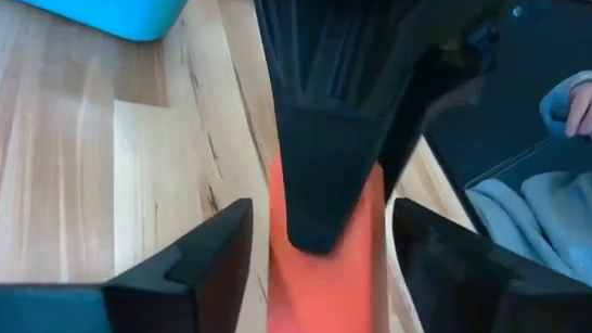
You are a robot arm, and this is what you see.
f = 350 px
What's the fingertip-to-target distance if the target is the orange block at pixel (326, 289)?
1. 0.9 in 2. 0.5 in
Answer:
1
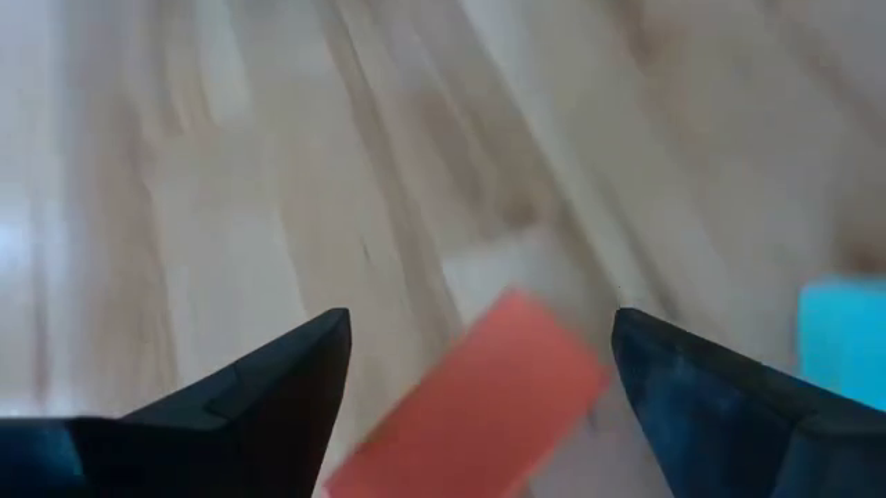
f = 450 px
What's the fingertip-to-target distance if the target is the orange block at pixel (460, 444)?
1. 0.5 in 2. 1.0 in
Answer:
2
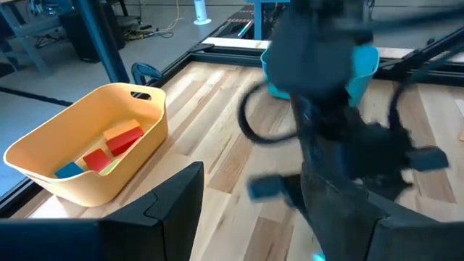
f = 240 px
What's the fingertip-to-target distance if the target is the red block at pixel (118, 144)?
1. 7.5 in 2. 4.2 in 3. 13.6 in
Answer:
3
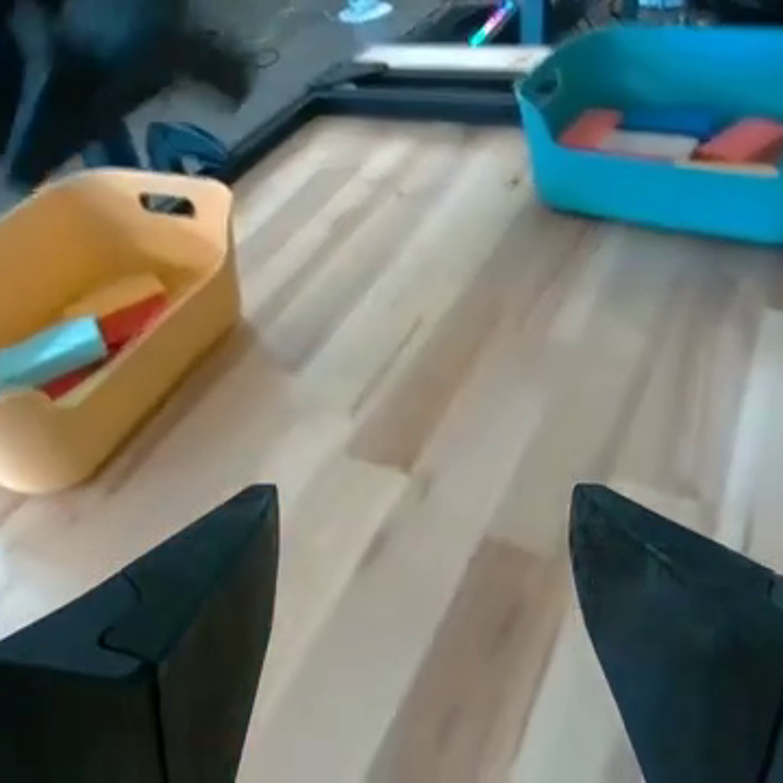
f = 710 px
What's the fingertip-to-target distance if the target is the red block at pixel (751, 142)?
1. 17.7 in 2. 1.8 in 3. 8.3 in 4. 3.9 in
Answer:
1
